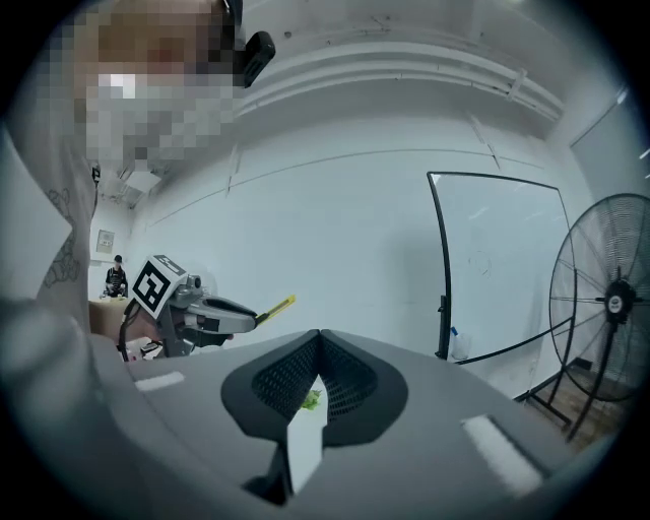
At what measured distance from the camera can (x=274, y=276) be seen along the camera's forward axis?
3.475 feet

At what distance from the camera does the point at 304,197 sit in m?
1.076

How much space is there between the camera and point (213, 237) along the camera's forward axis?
1.295 meters

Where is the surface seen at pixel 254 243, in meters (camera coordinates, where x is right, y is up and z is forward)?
(-0.553, 0.116, 1.144)

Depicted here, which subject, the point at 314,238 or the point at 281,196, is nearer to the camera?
the point at 314,238

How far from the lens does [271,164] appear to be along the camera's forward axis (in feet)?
3.992

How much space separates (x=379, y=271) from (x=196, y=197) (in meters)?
2.168

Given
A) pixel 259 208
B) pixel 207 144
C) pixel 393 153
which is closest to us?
pixel 393 153

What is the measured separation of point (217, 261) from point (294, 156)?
1150 millimetres

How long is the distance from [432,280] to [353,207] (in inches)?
26.19

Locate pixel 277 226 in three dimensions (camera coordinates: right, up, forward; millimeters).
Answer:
(-350, 231, 1104)

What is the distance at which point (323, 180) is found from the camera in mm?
1055

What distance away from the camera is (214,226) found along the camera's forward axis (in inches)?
51.55

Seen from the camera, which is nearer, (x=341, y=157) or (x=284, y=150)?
(x=341, y=157)

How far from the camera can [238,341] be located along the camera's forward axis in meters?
1.083

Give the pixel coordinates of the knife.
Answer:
(277, 308)

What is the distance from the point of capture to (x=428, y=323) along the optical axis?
76.5cm

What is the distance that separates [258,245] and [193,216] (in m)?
1.157
